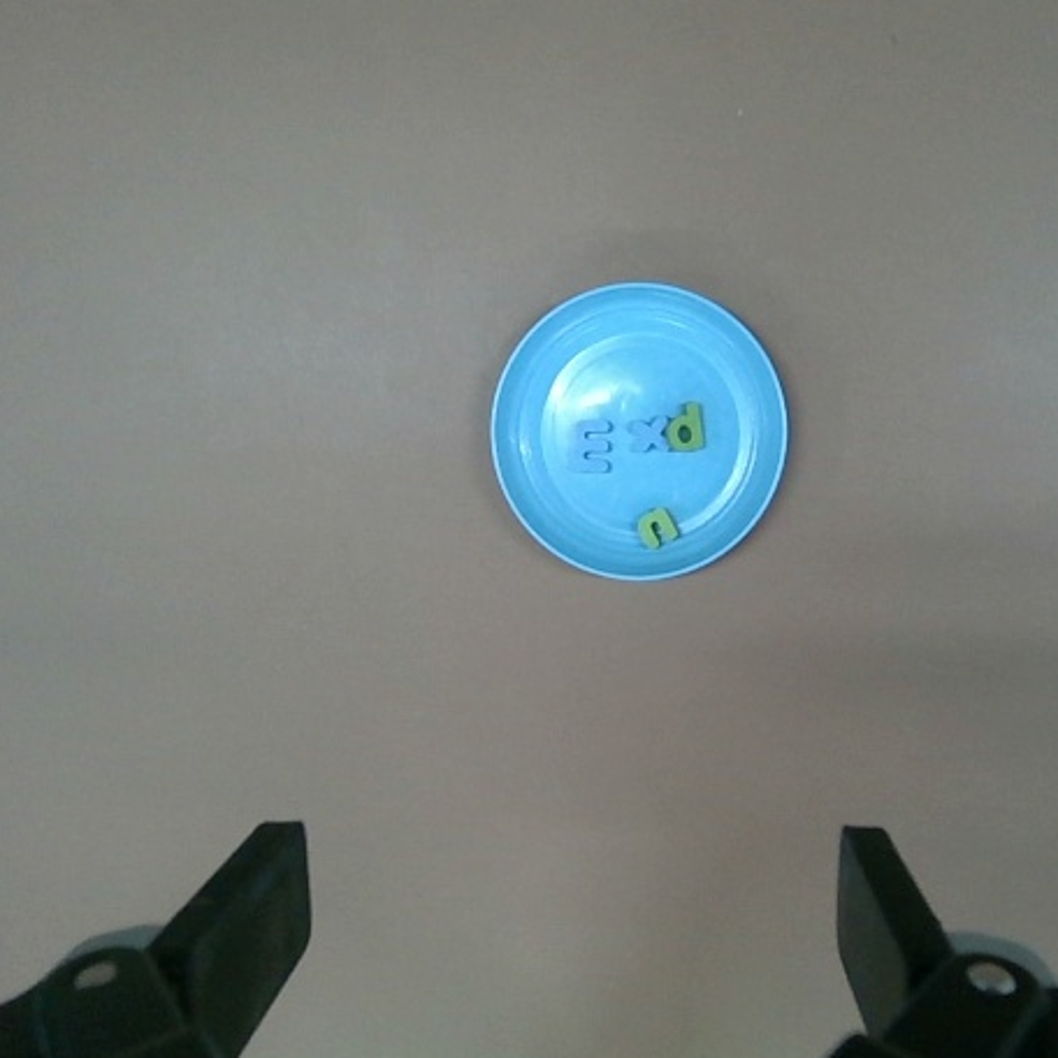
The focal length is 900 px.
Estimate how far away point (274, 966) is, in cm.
13.8
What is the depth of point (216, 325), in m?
0.633
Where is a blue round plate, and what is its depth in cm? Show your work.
Pixel: (576, 365)
Opposite edges: (490, 432), (790, 432)
Span in the image = 790 − 490 = 300 px
True span ≈ 20.2 cm
Depth = focal length × true span / span in the image = 900 × 20.2 / 300 = 60.6 cm
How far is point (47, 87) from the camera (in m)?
0.616
